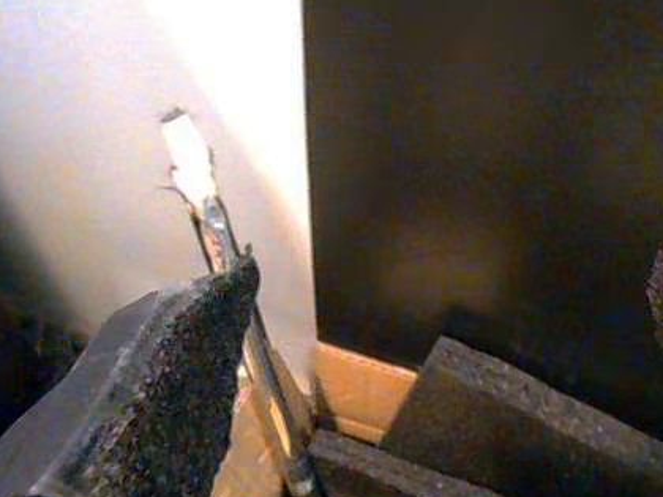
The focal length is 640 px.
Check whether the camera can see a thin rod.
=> Yes.
